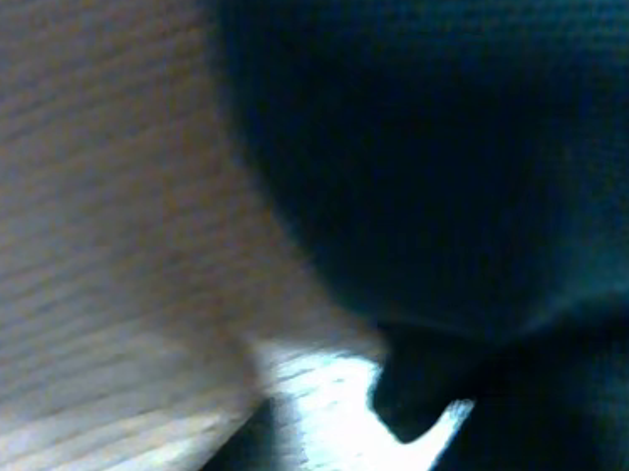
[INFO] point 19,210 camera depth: 8.8 centimetres
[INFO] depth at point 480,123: 8.6 centimetres
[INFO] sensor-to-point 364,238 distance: 9.2 centimetres
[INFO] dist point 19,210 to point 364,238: 5.3 centimetres
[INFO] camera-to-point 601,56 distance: 8.0 centimetres
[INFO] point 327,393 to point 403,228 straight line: 3.7 centimetres
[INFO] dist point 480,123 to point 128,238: 6.0 centimetres
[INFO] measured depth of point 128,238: 9.2 centimetres
